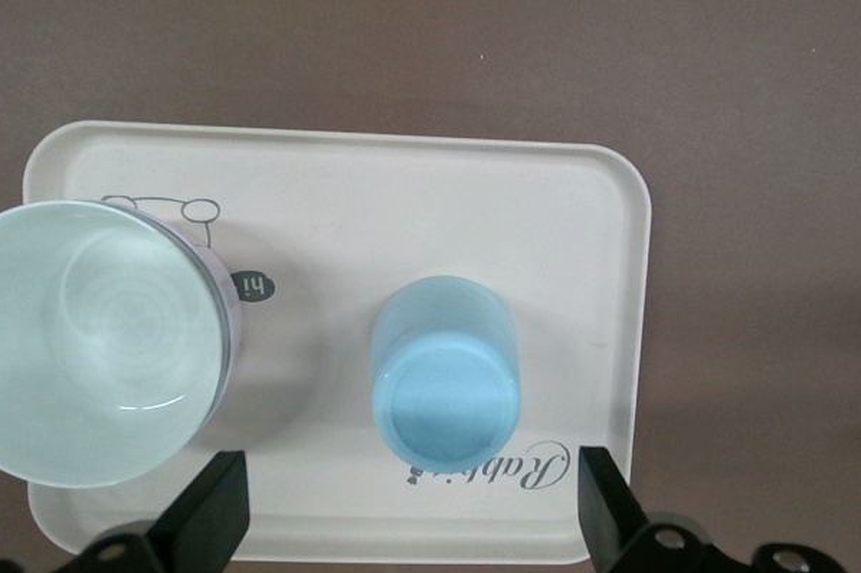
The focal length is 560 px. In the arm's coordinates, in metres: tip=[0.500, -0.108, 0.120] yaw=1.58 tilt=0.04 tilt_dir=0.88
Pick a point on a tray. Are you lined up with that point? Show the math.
Tray: at (326, 220)
Where the gripper would land: (419, 405)
Gap right in the picture ≈ -0.048 m
Gap up in the picture ≈ 0.063 m
Picture right, in the arm's axes = (cos(yaw), sin(yaw)) = (cos(1.58), sin(1.58)) = (-0.009, 1.000)
Picture up, in the arm's axes = (-sin(yaw), cos(yaw)) = (-1.000, -0.009)
Move = gap right * picture right + gap up * picture up = -0.048 * (-0.009, 1.000) + 0.063 * (-1.000, -0.009) = (-0.063, -0.049) m
Target = tip + move = (0.500, -0.108) + (-0.063, -0.049) = (0.437, -0.157) m
Distance to move = sqrt((-0.063)^2 + (-0.049)^2) = 0.080 m
Lined up (within 0.02 m)? 0.080 >= 0.02, so no
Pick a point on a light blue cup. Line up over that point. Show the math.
Light blue cup: at (444, 336)
Where the gripper would land: (419, 405)
Gap right in the picture ≈ 0.009 m
Gap up in the picture ≈ 0.025 m
Picture right, in the arm's axes = (cos(yaw), sin(yaw)) = (cos(1.58), sin(1.58)) = (-0.009, 1.000)
Picture up, in the arm's axes = (-sin(yaw), cos(yaw)) = (-1.000, -0.009)
Move = gap right * picture right + gap up * picture up = 0.009 * (-0.009, 1.000) + 0.025 * (-1.000, -0.009) = (-0.025, 0.009) m
Target = tip + move = (0.500, -0.108) + (-0.025, 0.009) = (0.475, -0.099) m
Distance to move = sqrt((-0.025)^2 + 0.009^2) = 0.027 m
Already lined up (within 0.02 m)? 0.027 >= 0.02, so no
